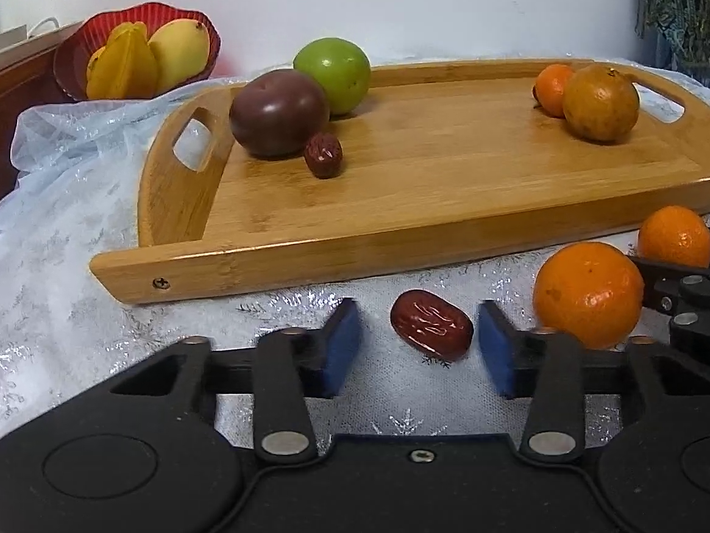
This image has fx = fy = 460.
[request] For the small orange near column 587, row 294 to come early in a sideways sweep across the picture, which side should the sweep start on, right or left?
[reply] right
[request] Suppose the photo fades out column by column, beginning on the left. Is the small orange near column 587, row 294 gone before the middle of the picture?
[reply] no
[request] Of the statements the green fruit near column 337, row 63 is nearer or the red date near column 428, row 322 is nearer, regarding closeness to the lens, which one is an error?
[reply] the green fruit is nearer
[request] If this photo were rotated a quarter turn clockwise, which part would the red bowl near column 73, row 55 end up in, bottom or top?
[reply] top
